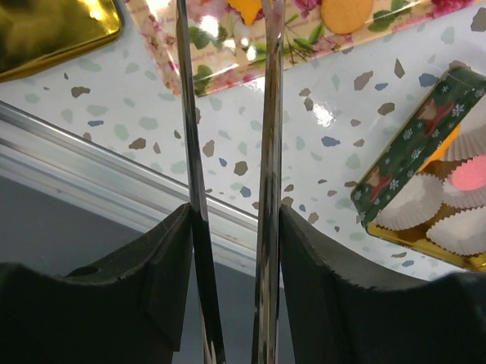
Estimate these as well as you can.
> Imagine someone sliding the floral tray at pixel 229,49 over to the orange cookie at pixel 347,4. Right or left, in the image?
right
> Does the gripper overshoot the floral tray at pixel 229,49 with its fingertips when it advances 20 in in its pointing direction? Write 1 for yes and 0 for no.
1
